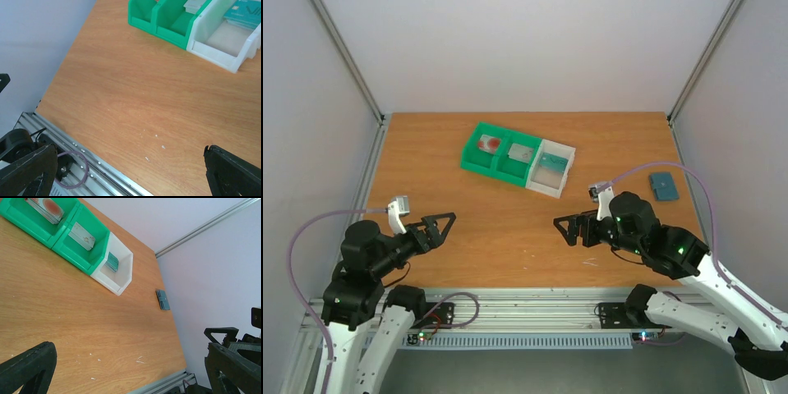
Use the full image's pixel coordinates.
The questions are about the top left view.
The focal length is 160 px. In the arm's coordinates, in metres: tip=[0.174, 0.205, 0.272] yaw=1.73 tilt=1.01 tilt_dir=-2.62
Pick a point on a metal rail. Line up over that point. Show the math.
Metal rail: at (94, 175)
Spot straight below the gripper: (198, 169)
Error right in the picture ~ -0.255 m
Error up in the picture ~ -0.013 m
Picture right, in the arm's axes = (cos(yaw), sin(yaw)) = (cos(1.73), sin(1.73)) = (-0.159, 0.987)
Picture up, in the arm's axes = (-sin(yaw), cos(yaw)) = (-0.987, -0.159)
Move = error right * picture right + error up * picture up = -0.255 * (-0.159, 0.987) + (-0.013) * (-0.987, -0.159) = (0.053, -0.250) m
New position = tip + move = (0.174, 0.205) + (0.053, -0.250) = (0.227, -0.045) m
Distance to move = sqrt(0.053**2 + (-0.250)**2) = 0.256 m
Lined up before the move (within 0.02 m)? 0.256 >= 0.02, so no
